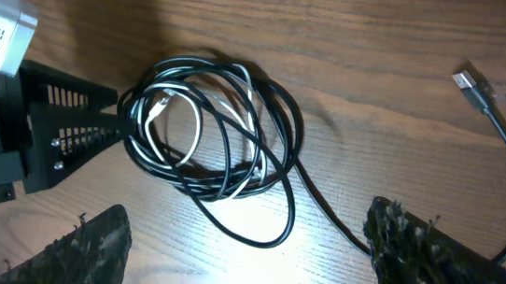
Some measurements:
Before approaching the silvery plug near (470, 85), how far must I move horizontally and vertically to be lined up in centimeters?
Answer:
Lining up the fingers on the silvery plug near (470, 85) means moving them 16.4 centimetres right and 0.5 centimetres up.
Looking at the image, is the coil near (211, 133) situated on the gripper's left or right?
Answer:
The coil near (211, 133) lies to the gripper's left.
How far ahead of the fingertips is the silvery plug near (470, 85), measured along the gripper's pointing direction in centimeters?
Answer:
Projected onto the approach axis, the distance from the fingertips to the silvery plug near (470, 85) comes to 13.7 centimetres.
Tell me how much farther the gripper must advance to line up with the coil near (211, 133). Answer in centimeters.
Answer:
Measured along the approach axis, the fingertips are short of the coil near (211, 133) by 18.6 centimetres.
